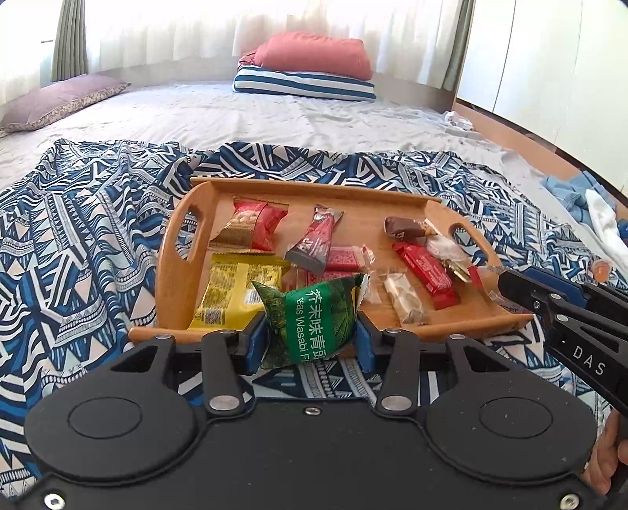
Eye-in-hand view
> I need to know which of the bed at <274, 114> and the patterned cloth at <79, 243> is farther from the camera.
The bed
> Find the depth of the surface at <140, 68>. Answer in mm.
~1186 mm
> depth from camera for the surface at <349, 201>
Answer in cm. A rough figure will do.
~41 cm
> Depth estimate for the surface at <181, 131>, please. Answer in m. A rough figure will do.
~0.60 m
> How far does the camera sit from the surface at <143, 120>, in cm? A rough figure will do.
~68 cm
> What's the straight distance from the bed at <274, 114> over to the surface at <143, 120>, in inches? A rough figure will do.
~15 in
